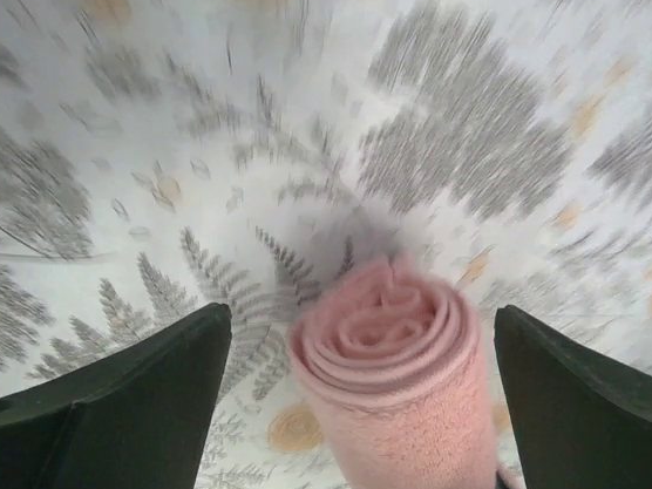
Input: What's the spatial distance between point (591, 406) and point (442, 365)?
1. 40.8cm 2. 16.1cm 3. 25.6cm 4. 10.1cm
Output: 4
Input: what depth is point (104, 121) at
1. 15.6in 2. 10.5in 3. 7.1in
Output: 3
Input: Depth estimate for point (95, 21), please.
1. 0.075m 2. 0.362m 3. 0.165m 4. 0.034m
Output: 3
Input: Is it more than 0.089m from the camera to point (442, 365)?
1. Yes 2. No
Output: 1
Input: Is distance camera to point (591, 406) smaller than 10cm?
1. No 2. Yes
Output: 2
